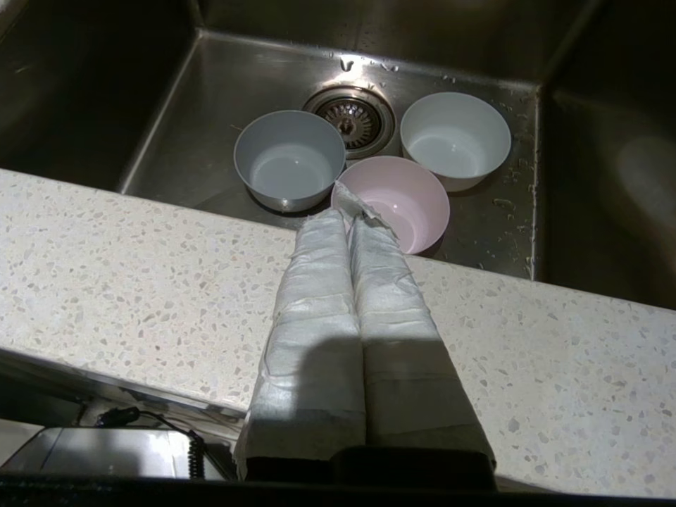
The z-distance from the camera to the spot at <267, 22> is 58.2 cm.
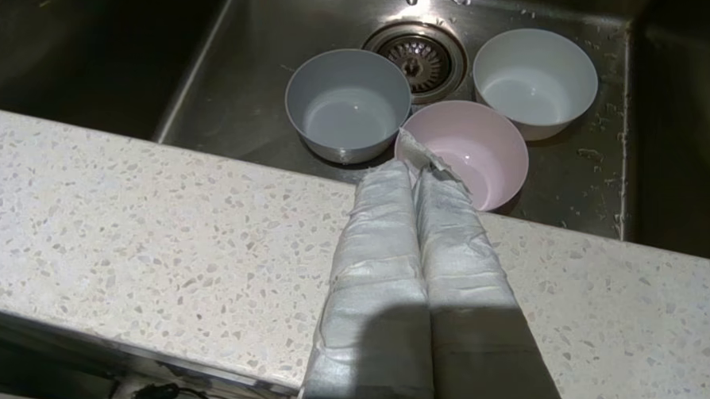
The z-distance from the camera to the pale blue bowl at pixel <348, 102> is 53.3 cm.
